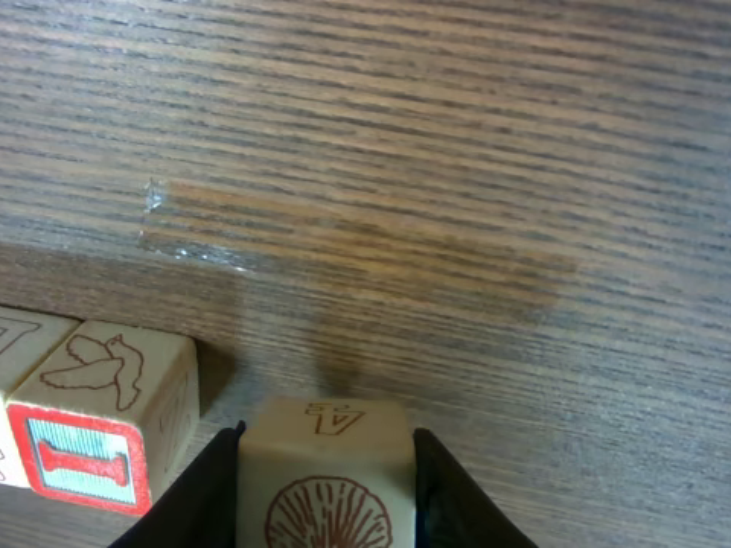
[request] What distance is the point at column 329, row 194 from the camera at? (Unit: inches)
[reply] 3.9 inches
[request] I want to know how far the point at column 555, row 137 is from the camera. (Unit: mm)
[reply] 91 millimeters
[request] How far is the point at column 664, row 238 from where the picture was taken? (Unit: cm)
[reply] 9.8 centimeters
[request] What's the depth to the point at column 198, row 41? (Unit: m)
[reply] 0.086 meters
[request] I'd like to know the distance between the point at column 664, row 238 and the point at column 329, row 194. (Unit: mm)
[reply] 65 millimeters
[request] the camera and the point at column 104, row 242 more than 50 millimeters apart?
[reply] yes
